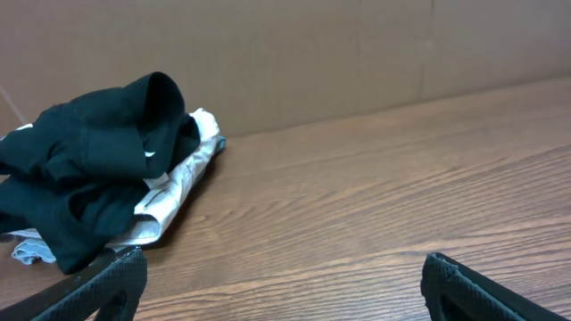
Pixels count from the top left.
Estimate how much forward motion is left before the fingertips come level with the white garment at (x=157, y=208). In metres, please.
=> 0.194 m
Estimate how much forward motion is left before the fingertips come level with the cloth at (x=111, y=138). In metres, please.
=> 0.228 m
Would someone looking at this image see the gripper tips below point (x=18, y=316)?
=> no
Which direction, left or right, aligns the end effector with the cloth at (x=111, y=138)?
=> left
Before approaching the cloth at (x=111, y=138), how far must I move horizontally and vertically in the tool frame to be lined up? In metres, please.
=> 0.195 m left, then 0.046 m down
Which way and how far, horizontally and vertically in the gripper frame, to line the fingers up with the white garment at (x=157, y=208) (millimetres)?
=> 143 mm left, then 115 mm down
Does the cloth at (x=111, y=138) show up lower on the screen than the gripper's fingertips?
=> no
